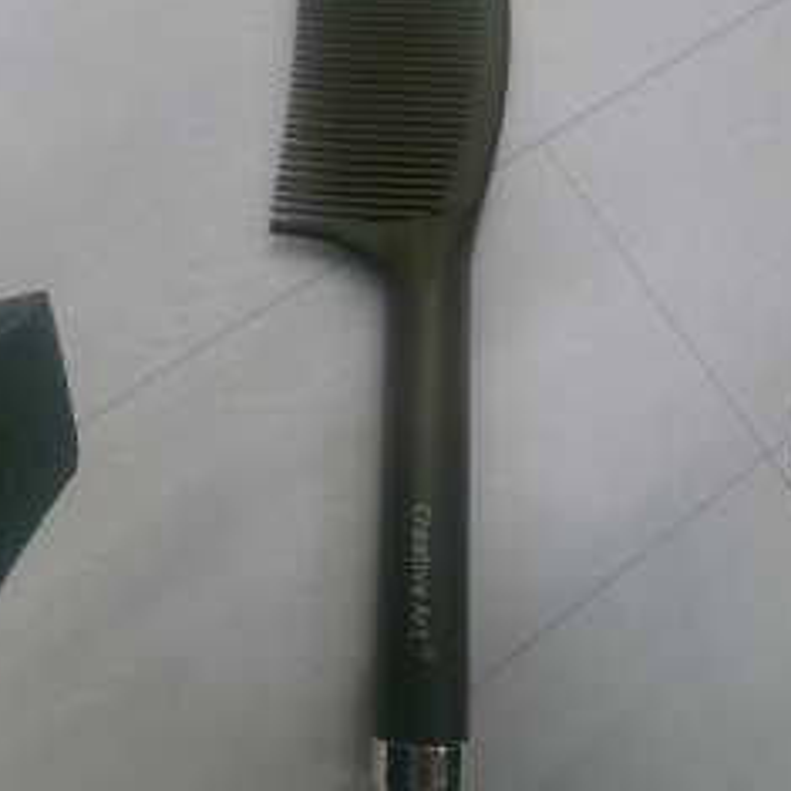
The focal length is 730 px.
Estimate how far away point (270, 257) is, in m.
0.167
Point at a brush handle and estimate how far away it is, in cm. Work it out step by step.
Position in the image: (422, 621)
Edges: (420, 277), (420, 745)
Span in pixels = 745 - 277 = 468 px
Actual span ≈ 9.4 cm
Depth = focal length · actual span / span in pixels = 730 · 9.4 / 468 = 14.7 cm
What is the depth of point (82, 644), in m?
0.149
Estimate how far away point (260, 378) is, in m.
0.162
